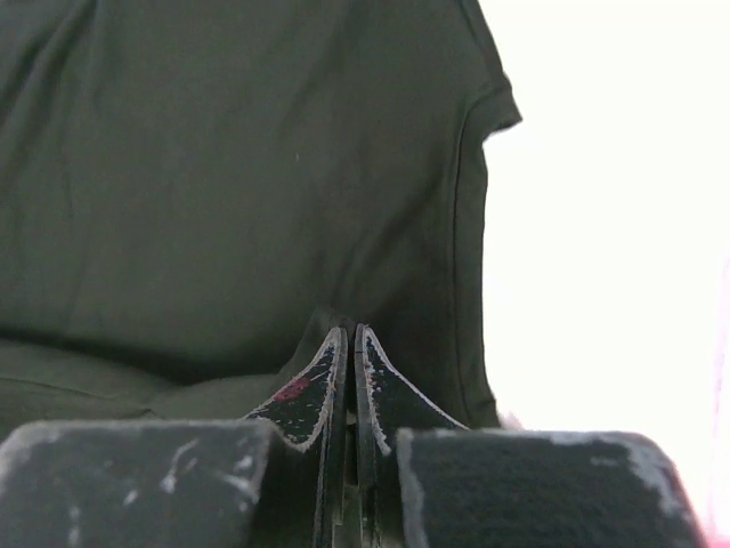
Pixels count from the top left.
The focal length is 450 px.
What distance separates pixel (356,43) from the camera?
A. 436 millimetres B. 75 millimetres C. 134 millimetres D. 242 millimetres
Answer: D.
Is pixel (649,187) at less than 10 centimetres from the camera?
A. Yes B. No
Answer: B.
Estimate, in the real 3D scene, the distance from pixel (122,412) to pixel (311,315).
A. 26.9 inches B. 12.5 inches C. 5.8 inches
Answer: C.
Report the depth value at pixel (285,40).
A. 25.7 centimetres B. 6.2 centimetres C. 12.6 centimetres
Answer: A.
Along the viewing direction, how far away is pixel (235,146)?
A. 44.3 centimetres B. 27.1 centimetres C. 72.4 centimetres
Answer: B.
